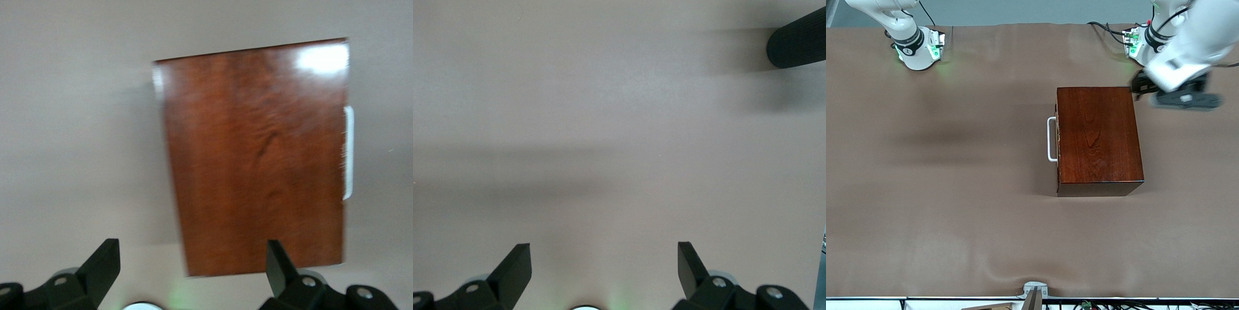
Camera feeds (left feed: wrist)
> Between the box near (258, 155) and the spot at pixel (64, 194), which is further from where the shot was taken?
the spot at pixel (64, 194)
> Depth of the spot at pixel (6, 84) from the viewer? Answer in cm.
roughly 55.8 cm
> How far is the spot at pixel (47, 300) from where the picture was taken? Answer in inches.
roughly 3.7 in
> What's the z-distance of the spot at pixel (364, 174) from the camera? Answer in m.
roughly 0.579 m
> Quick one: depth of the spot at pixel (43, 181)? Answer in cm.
roughly 61.1 cm
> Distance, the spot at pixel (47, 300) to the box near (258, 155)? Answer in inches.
roughly 11.9 in
